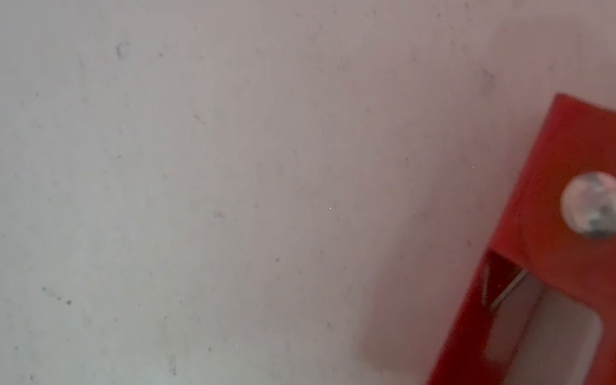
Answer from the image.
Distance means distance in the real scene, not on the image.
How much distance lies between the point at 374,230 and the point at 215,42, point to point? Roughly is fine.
About 6 cm
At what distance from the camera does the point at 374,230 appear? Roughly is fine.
About 12 cm
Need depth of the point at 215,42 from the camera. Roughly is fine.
About 13 cm
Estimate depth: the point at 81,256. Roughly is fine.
About 15 cm
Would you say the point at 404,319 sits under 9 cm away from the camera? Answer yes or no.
No
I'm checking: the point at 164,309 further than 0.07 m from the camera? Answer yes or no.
Yes
